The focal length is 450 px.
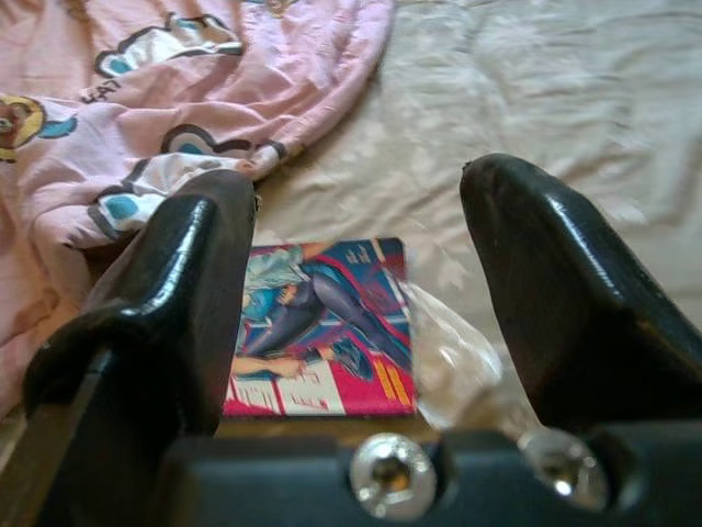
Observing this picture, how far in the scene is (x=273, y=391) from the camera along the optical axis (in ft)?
1.067

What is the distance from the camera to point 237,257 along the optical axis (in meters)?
0.081

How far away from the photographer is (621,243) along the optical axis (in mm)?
63

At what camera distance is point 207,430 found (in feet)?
0.251

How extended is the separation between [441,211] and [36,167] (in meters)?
0.353

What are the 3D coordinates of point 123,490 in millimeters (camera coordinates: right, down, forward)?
(-29, 30, 58)

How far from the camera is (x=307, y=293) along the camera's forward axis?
365 millimetres

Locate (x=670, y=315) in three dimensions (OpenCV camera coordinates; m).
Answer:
(0.044, 0.008, 0.060)

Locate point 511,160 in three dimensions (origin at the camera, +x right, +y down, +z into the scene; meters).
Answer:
(0.031, -0.019, 0.084)

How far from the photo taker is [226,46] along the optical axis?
1.729ft

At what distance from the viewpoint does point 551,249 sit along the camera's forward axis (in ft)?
0.210

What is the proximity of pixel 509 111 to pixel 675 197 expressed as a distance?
7.22 inches

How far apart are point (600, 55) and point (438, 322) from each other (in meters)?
0.423

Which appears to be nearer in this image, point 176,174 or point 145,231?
point 145,231

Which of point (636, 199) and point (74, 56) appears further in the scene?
point (74, 56)

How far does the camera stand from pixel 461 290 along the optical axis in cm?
36.8

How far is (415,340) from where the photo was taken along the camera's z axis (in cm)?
34.3

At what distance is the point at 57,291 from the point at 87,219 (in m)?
0.068

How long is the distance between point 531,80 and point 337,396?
16.95 inches

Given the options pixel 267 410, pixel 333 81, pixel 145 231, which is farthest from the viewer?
pixel 333 81

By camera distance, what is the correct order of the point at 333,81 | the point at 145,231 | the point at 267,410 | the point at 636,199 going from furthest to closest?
the point at 333,81 → the point at 636,199 → the point at 267,410 → the point at 145,231

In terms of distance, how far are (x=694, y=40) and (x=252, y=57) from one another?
535mm

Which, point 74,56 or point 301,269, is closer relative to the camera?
point 301,269
